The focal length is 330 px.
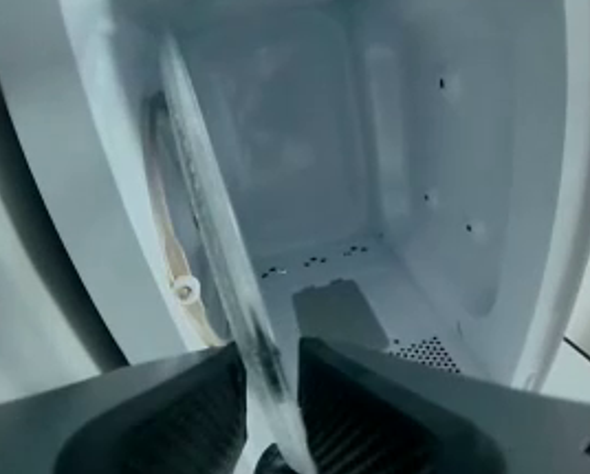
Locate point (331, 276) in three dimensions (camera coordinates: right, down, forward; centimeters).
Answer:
(3.9, 4.3, 35.8)

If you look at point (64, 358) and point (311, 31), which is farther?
point (311, 31)

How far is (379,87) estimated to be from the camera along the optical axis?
29.8 cm

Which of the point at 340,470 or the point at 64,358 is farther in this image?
the point at 64,358

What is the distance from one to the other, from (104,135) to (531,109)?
6.89 inches

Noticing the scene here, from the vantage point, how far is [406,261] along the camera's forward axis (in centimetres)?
34.1

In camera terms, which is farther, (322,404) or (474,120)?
(474,120)

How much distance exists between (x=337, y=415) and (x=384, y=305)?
0.781 feet

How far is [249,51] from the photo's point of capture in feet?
0.96

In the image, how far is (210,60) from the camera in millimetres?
289

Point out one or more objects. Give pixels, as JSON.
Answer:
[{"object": "clear glass turntable plate", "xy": [212, 219]}]

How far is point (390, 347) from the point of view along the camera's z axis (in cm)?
27.5

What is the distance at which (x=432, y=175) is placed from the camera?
26.9 centimetres

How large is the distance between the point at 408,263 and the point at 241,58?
26.8cm

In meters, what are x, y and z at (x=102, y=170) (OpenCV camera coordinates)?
(-0.062, -0.020, 0.095)

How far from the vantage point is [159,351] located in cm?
13.3

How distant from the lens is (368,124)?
0.34 meters

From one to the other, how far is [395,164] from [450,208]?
0.320 feet
